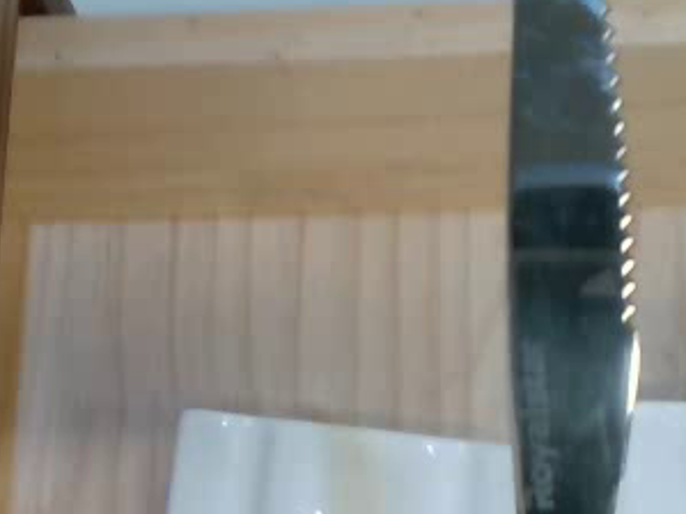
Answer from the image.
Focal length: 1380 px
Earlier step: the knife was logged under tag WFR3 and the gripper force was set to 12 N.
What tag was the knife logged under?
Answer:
The knife was logged under tag WFR3.
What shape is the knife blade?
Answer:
Long and narrow
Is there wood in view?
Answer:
Yes, there is light-coloured wood in view.
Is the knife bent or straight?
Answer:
Straight
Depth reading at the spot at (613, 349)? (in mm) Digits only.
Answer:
166
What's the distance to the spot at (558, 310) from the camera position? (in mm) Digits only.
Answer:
166
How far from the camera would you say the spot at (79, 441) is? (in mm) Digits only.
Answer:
409
